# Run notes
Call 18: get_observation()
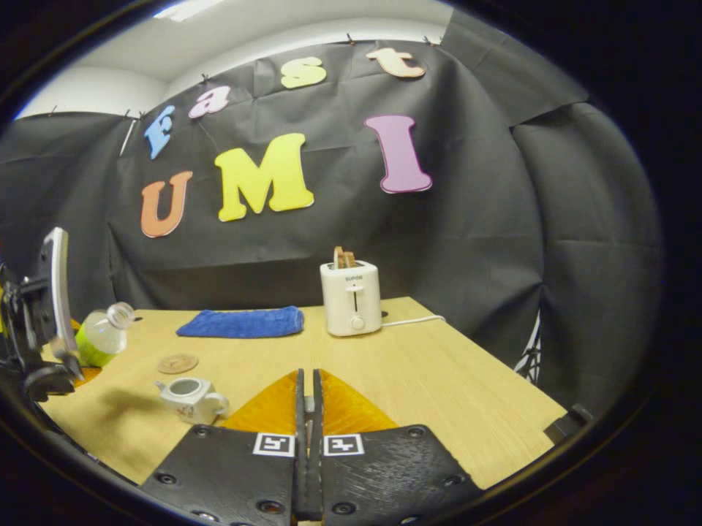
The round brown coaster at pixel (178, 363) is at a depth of 322 millimeters.
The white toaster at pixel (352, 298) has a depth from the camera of 482 millimeters.
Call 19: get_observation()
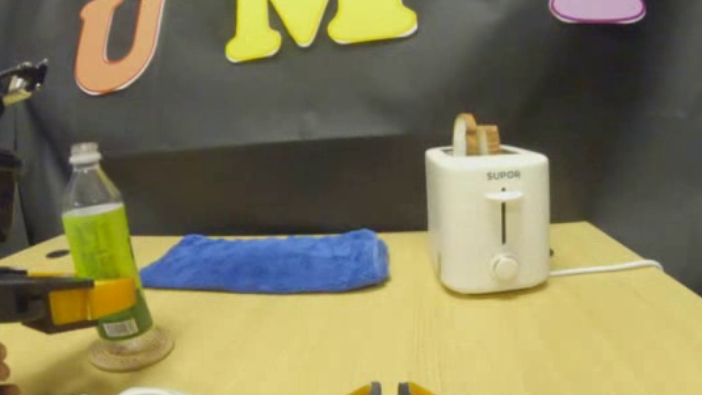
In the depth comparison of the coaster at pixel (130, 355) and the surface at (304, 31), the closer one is the coaster at pixel (130, 355).
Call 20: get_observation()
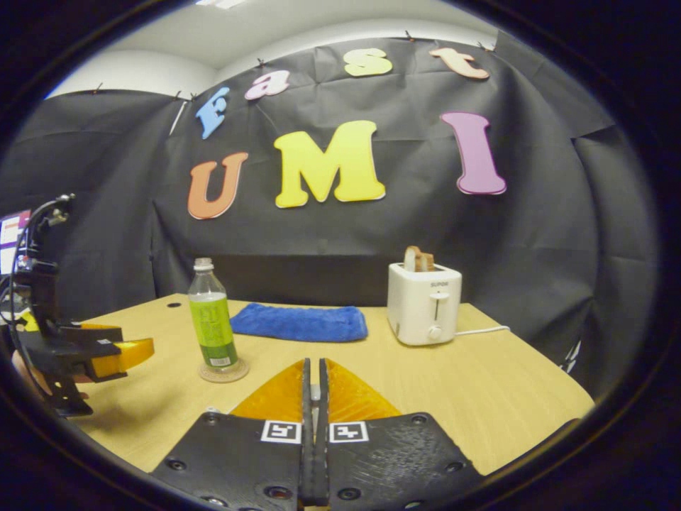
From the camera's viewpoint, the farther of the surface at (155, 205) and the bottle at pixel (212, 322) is the surface at (155, 205).
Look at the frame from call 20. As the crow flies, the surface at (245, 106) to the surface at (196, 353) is 1115 millimeters.
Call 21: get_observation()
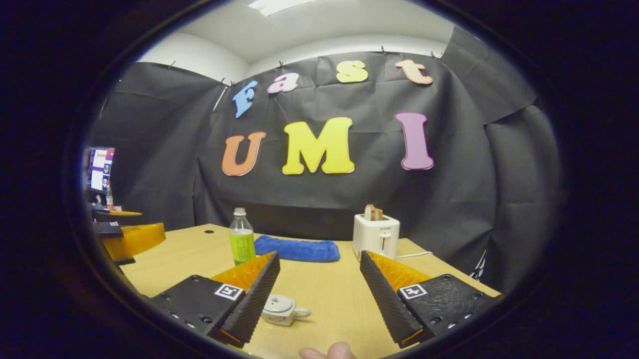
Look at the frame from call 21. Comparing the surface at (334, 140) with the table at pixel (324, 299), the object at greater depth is the surface at (334, 140).
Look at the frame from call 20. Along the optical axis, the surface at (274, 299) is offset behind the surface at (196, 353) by 395 millimeters.
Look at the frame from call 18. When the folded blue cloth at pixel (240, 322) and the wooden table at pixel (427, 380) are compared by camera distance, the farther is the folded blue cloth.
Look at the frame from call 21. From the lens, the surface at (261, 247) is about 540 millimeters away.
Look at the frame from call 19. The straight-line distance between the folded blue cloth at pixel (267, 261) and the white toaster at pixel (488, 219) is 300 millimeters.
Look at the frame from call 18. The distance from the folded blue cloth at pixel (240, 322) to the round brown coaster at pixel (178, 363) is 241 millimeters.
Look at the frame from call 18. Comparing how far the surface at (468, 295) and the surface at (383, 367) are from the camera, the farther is the surface at (468, 295).
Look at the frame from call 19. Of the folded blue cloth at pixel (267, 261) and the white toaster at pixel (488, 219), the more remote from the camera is the folded blue cloth.
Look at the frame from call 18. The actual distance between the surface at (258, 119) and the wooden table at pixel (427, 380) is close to 1048 millimeters.
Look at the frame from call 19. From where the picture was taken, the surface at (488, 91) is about 593 millimeters away.
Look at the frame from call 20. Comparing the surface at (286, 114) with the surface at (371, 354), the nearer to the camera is the surface at (371, 354).
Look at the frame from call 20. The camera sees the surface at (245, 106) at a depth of 769 millimeters.
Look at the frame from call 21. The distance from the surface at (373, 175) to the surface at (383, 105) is 428 millimeters.
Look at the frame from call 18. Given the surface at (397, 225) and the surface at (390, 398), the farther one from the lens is the surface at (397, 225).
